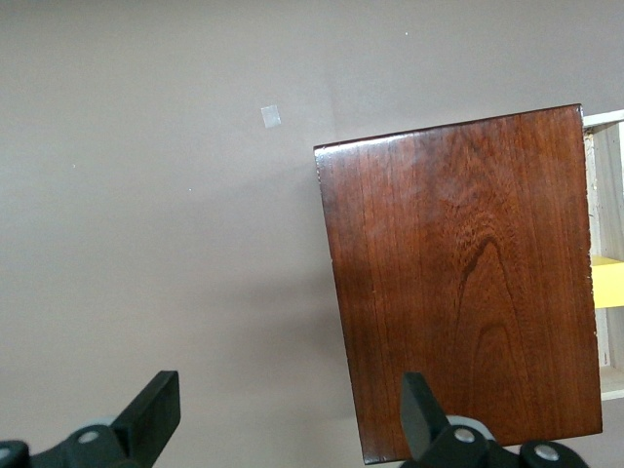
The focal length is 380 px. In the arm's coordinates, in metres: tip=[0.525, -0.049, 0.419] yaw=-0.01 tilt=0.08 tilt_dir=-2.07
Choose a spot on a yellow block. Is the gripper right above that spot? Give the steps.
Yellow block: at (607, 270)
Where the gripper would land: (319, 234)
Offset right in the image: about 0.322 m
Offset up in the image: about -0.021 m
Image right, in the arm's axes = (cos(yaw), sin(yaw)) = (cos(-0.01), sin(-0.01)) = (1.000, -0.010)
Image up, in the arm's axes = (-sin(yaw), cos(yaw)) = (0.010, 1.000)
Move = offset right * image right + offset up * image up = 0.322 * (1.000, -0.010) + (-0.021) * (0.010, 1.000) = (0.322, -0.024) m
New position = tip + move = (0.525, -0.049) + (0.322, -0.024) = (0.847, -0.073) m
Distance to move = sqrt(0.322^2 + (-0.024)^2) = 0.323 m
Lined up (within 0.02 m)? 0.323 >= 0.02, so no
